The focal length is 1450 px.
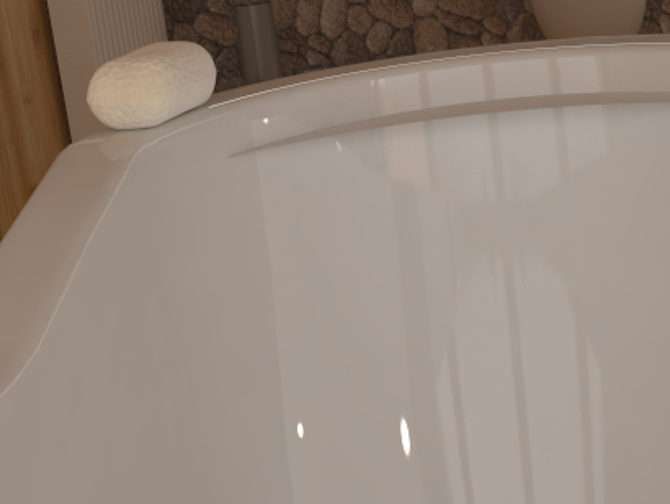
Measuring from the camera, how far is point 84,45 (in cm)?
396

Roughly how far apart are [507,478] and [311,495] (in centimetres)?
23

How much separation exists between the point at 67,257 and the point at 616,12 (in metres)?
3.23

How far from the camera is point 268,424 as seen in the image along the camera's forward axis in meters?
1.63

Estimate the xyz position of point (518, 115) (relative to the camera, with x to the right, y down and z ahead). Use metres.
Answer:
(0.21, -0.16, 1.68)

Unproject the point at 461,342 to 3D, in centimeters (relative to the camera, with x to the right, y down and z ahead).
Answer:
(15, 11, 172)

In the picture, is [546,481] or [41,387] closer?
[41,387]

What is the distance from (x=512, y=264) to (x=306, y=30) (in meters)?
3.27

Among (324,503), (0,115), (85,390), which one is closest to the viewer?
(85,390)

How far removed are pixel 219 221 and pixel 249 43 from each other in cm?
298

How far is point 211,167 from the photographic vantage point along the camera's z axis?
158 centimetres

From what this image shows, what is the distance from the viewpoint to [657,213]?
1636mm

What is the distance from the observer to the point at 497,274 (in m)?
1.72

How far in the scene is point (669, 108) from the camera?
63.0 inches

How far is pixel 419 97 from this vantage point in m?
1.69

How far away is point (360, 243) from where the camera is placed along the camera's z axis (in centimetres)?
169

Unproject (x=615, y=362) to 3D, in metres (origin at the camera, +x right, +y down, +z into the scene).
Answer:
(0.33, 0.13, 1.68)

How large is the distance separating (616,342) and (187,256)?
1.67 ft

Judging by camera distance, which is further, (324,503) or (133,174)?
(324,503)

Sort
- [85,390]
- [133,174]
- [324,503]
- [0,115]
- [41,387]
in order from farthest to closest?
[0,115] → [324,503] → [133,174] → [85,390] → [41,387]

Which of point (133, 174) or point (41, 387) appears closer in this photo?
point (41, 387)

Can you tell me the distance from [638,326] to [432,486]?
30cm

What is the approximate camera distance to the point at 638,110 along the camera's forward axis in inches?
64.0
